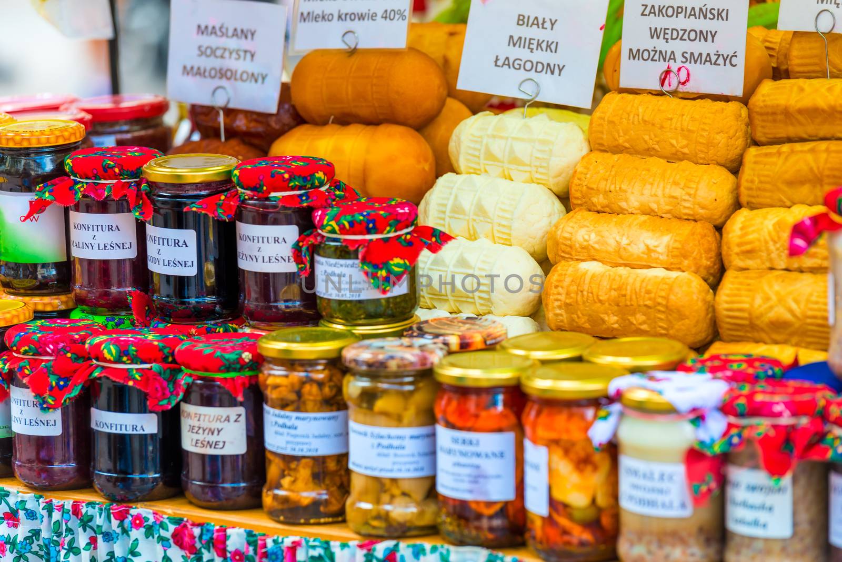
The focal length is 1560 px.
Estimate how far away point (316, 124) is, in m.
1.539
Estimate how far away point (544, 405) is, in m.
1.034
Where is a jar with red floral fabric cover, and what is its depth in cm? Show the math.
Pixel: (222, 422)
Opposite edges: (219, 335), (224, 508)
Span in the image = sqrt((224 - 219)^2 + (508 - 335)^2) = 173 px
True span ≈ 12.8 cm
Depth = focal length * true span / span in the image = 1560 * 12.8 / 173 = 115.4 cm
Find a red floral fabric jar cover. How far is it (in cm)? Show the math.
Pixel: (279, 185)
Opposite edges: (184, 209), (353, 188)
Span in the image = sqrt((353 - 184)^2 + (209 - 188)^2) = 170 px
True span ≈ 13.2 cm
Depth = focal length * true span / span in the image = 1560 * 13.2 / 170 = 121.1 cm
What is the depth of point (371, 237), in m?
1.158
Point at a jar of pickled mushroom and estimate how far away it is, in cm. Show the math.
Pixel: (392, 437)
Opposite edges: (391, 337), (392, 536)
Span in the image = sqrt((392 - 391)^2 + (536 - 337)^2) = 199 px
True span ≈ 13.8 cm
Depth = focal length * true span / span in the image = 1560 * 13.8 / 199 = 108.2 cm
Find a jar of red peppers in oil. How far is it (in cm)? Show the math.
Pixel: (480, 448)
Opposite edges: (480, 352), (482, 545)
Span in the image = sqrt((482 - 480)^2 + (545 - 352)^2) = 193 px
True span ≈ 13.1 cm
Depth = focal length * true span / span in the image = 1560 * 13.1 / 193 = 105.9 cm
